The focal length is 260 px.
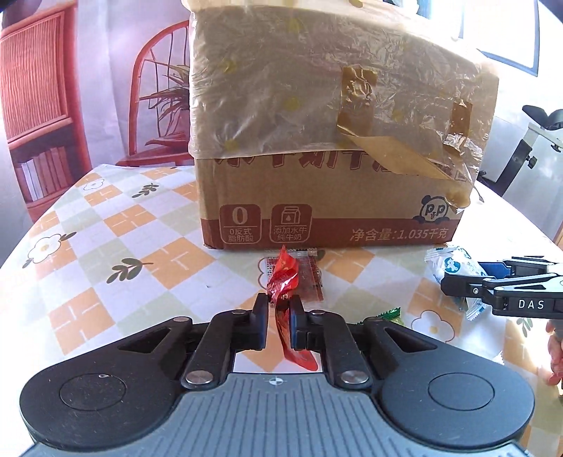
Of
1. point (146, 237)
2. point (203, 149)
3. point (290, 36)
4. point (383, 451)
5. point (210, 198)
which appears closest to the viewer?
point (383, 451)

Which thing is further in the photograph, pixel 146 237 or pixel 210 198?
pixel 146 237

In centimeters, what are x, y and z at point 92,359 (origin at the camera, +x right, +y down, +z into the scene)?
(-5.5, 3.6, 5.9)

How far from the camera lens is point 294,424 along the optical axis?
0.046 meters

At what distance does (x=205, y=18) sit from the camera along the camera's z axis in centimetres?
12.8

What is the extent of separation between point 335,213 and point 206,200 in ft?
0.374

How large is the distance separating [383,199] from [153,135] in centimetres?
57.2

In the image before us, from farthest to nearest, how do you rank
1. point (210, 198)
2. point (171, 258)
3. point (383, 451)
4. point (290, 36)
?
point (171, 258), point (210, 198), point (290, 36), point (383, 451)

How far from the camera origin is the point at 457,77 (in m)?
0.157

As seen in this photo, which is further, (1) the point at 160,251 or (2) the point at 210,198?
(1) the point at 160,251

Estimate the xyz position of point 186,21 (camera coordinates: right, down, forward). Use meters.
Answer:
(-0.211, -0.509, 0.436)

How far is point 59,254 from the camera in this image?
0.225m

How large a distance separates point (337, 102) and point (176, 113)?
53.8 cm

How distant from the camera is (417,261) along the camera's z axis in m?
0.251

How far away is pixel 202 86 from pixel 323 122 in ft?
0.300

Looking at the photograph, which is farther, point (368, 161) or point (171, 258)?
point (171, 258)

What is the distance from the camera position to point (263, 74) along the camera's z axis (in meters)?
0.157

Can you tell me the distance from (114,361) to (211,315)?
0.132 metres

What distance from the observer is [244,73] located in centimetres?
15.5

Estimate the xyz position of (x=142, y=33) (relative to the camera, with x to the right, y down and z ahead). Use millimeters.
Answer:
(-300, -459, 398)

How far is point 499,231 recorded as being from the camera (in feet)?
1.019

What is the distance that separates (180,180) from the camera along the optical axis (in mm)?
377

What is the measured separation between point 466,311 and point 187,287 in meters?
0.255
